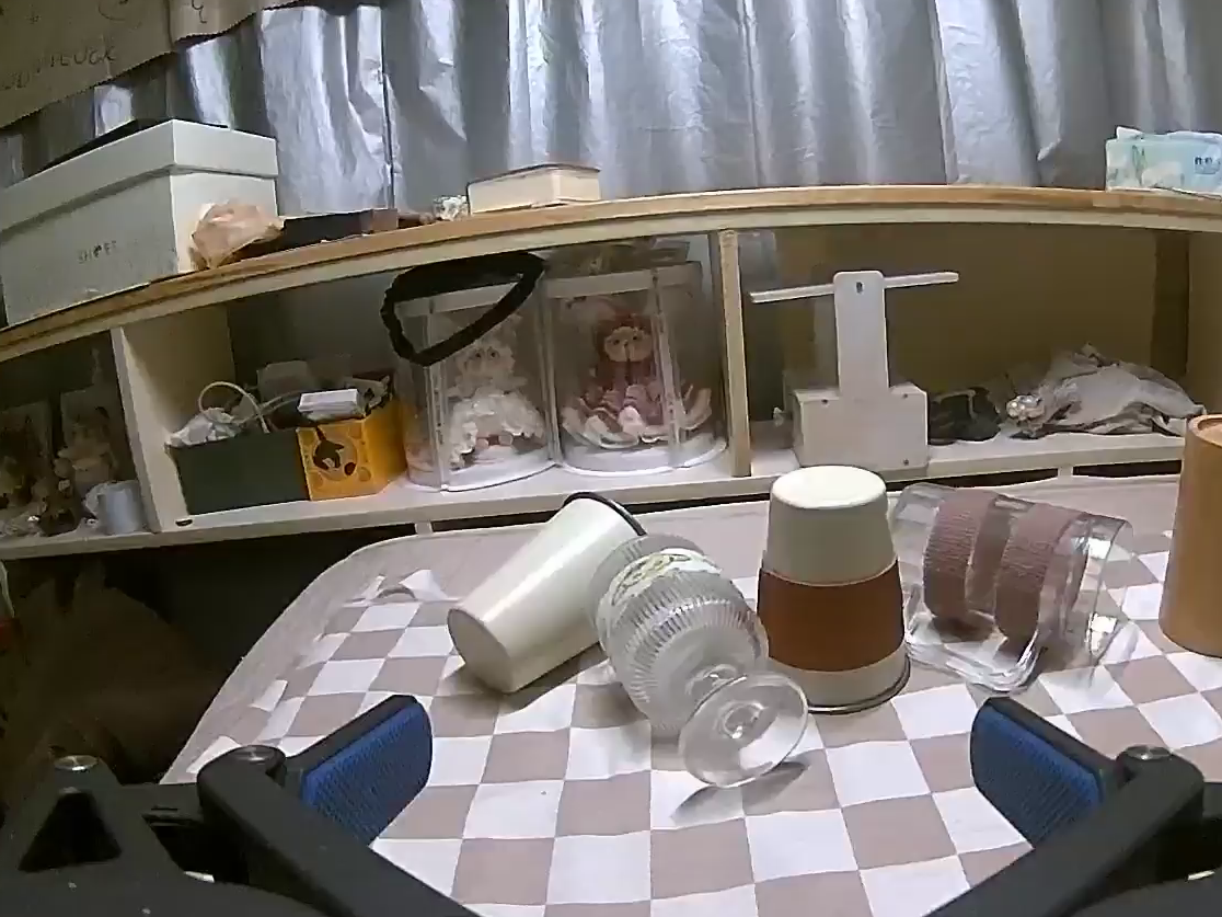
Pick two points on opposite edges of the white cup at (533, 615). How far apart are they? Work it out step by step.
Actual span ≈ 12.1 cm
Opposite edges: (472, 673), (635, 522)
Span in the image = √((635 - 472)² + (673 - 522)²) = 222 px
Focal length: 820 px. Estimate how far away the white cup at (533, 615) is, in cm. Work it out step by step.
Depth = focal length × actual span / span in the image = 820 × 12.1 / 222 = 44.7 cm
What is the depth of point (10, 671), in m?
0.623
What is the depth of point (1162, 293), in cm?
101.6
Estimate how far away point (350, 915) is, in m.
0.063
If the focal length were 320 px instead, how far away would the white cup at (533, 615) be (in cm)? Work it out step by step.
Depth = focal length × actual span / span in the image = 320 × 12.1 / 222 = 17.4 cm
